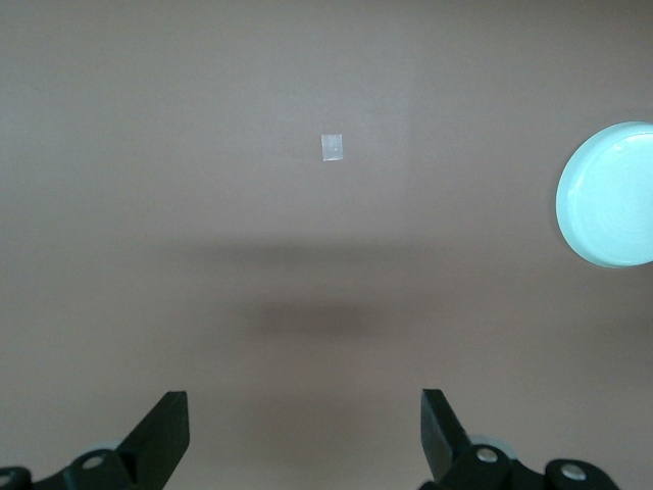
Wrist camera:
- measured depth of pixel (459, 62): 0.458 m
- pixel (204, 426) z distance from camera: 0.529 m
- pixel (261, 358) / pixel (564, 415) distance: 0.420 m
